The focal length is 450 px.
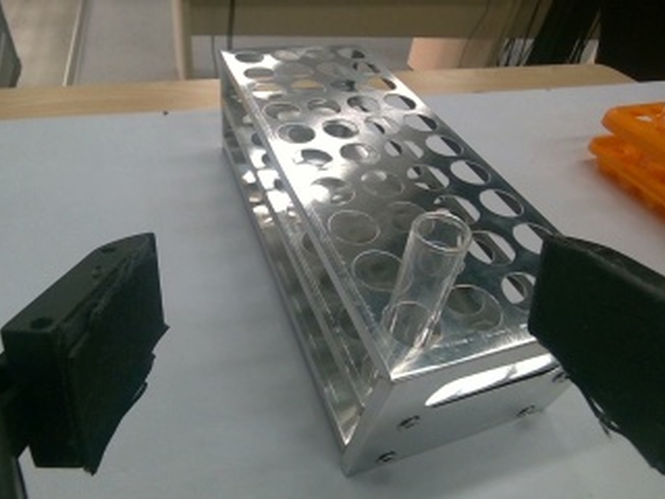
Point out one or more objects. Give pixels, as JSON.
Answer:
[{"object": "single clear tube", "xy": [424, 275]}]

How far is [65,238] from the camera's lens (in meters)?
0.245

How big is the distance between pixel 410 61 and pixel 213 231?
2.285m

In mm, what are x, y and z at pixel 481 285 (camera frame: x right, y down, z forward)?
(51, 13, 162)

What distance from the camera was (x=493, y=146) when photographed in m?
0.393

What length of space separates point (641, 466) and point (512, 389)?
8.1cm

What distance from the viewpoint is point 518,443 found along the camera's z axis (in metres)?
0.201

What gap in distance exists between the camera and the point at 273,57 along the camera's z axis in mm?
284

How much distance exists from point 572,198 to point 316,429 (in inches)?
10.64

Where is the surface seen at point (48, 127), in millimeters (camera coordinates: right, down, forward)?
(-213, -91, 322)

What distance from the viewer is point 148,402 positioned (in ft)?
0.610

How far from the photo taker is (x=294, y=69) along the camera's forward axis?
0.274 meters

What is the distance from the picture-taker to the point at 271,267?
244 mm

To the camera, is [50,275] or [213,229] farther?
[213,229]

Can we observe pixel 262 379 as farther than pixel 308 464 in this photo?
Yes

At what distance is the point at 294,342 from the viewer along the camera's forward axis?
0.721ft

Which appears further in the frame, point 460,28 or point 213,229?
point 460,28

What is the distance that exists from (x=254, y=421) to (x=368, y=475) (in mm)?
51
